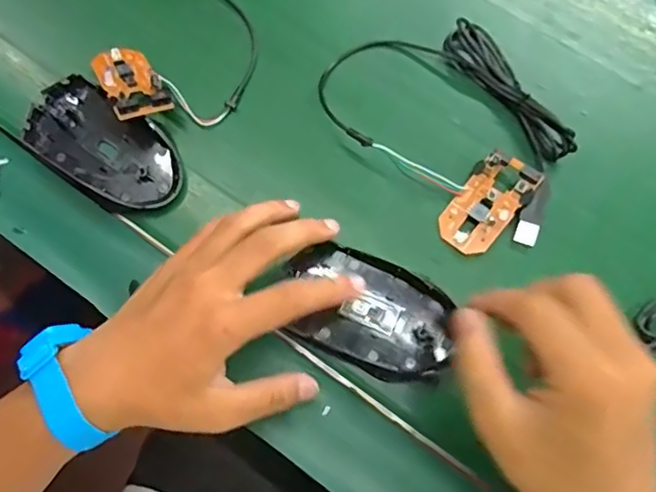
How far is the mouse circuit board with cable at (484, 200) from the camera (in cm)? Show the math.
Edge pixels: (352, 48), (535, 244)
Physical size ≈ 17.2 cm
Apparent size = sqrt((535 - 352)^2 + (244 - 48)^2) = 268 px
Focal length ≈ 580 px
Depth = focal length * physical size / apparent size = 580 * 17.2 / 268 = 37.2 cm
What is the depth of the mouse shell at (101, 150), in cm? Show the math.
Edge pixels: (33, 104), (175, 197)
Physical size ≈ 11.1 cm
Apparent size = sqrt((175 - 33)^2 + (197 - 104)^2) = 170 px
Depth = focal length * physical size / apparent size = 580 * 11.1 / 170 = 37.9 cm
